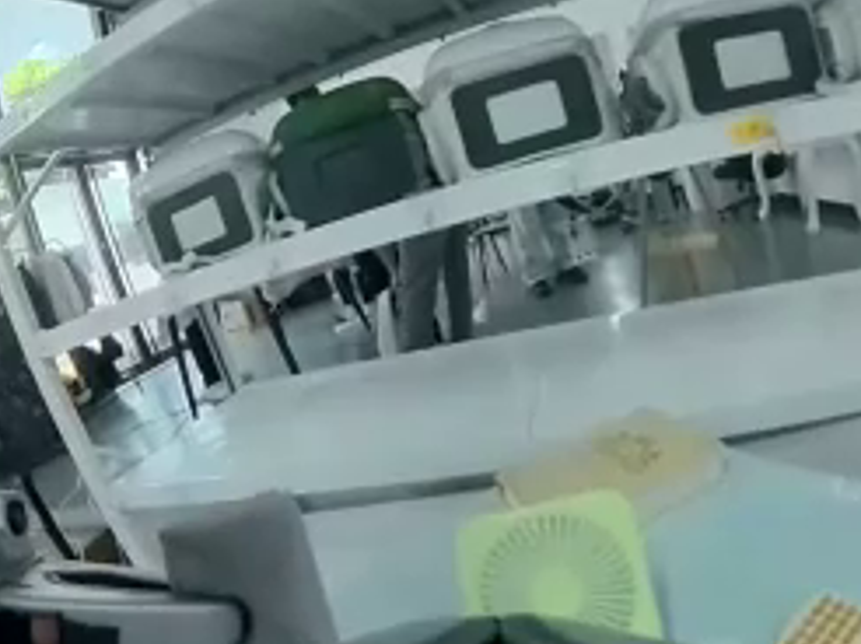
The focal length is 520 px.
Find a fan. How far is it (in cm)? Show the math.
Location: (561, 554)
Opposite edges: (456, 565), (649, 565)
Apparent size = 649 - 456 = 193 px
Physical size ≈ 14.1 cm
Depth = focal length * physical size / apparent size = 520 * 14.1 / 193 = 38.0 cm
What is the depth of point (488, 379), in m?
1.116
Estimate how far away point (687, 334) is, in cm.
109.2
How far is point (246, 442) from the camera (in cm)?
110.2
